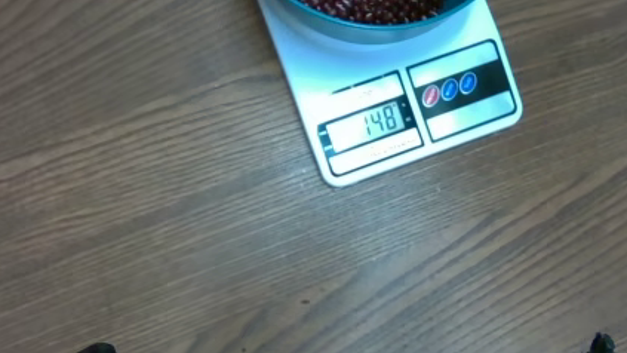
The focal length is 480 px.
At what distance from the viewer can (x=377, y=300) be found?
33.3 cm

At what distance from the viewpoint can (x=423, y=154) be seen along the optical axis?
334 millimetres

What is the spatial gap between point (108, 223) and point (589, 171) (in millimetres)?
349

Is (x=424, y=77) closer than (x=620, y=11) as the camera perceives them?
Yes

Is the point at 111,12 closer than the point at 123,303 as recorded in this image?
No

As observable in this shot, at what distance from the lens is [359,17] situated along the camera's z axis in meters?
0.302

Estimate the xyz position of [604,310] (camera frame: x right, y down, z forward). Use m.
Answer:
(0.213, 0.098, 0.329)

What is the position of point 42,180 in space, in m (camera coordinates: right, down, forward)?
(-0.186, 0.003, 0.350)

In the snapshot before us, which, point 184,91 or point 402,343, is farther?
point 184,91

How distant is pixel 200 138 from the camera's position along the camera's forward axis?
35.2 cm

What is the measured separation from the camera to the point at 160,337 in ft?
1.092

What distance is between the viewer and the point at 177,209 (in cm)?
34.5

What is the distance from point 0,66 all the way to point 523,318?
1.353 feet

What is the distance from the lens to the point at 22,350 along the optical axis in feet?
1.094

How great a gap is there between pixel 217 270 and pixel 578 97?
296 millimetres

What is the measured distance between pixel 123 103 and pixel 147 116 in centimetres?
1.9

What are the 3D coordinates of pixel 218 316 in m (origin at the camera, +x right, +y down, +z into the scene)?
(-0.065, 0.097, 0.334)

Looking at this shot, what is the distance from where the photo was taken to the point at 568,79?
353mm

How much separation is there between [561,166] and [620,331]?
0.422 feet

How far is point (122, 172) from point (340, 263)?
0.165 meters

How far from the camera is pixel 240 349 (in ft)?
1.085
